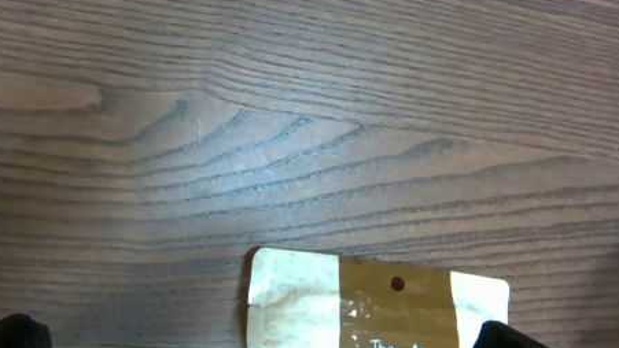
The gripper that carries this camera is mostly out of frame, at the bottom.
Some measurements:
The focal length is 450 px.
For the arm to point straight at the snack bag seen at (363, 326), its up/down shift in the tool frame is 83 millimetres down.
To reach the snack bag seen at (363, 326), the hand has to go right.
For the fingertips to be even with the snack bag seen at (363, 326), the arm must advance 91 millimetres.
